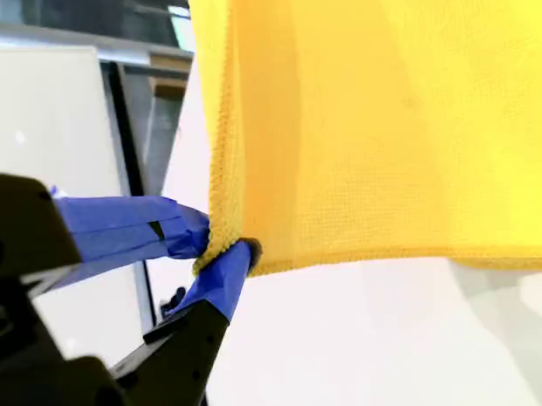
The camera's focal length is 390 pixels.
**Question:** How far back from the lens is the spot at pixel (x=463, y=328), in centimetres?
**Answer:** Approximately 20.3 cm.

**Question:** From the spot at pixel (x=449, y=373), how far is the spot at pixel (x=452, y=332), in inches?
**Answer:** Approximately 0.9 in.

